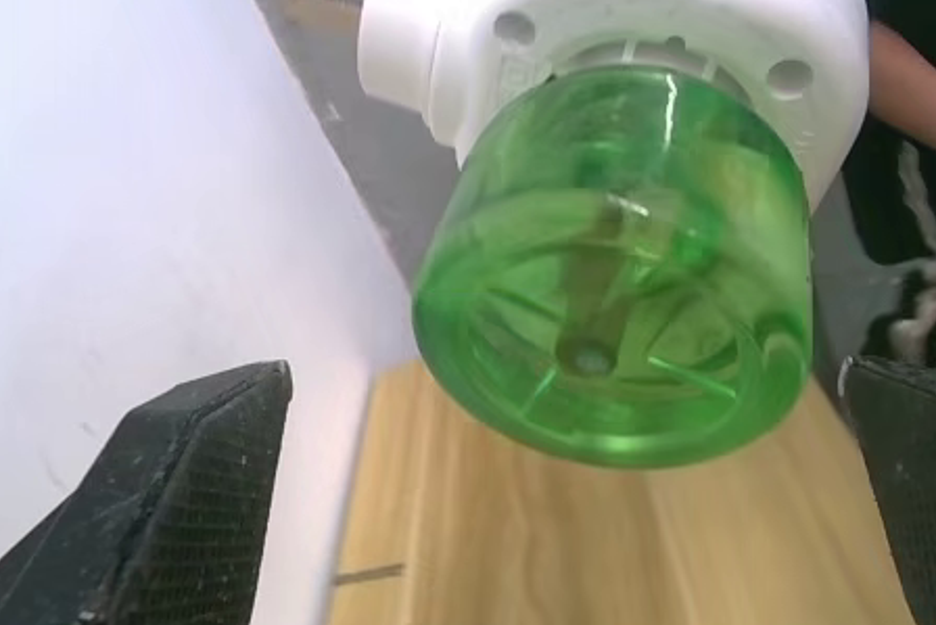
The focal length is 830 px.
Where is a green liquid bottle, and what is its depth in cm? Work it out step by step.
Location: (629, 364)
Edge pixels: (613, 67), (613, 465)
Size in pixels = 465 - 67 = 398 px
Actual size ≈ 5.4 cm
Distance = focal length · actual size / size in pixels = 830 · 5.4 / 398 = 11.3 cm
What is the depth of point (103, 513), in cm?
6.6
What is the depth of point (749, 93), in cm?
11.4
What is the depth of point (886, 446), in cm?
9.3
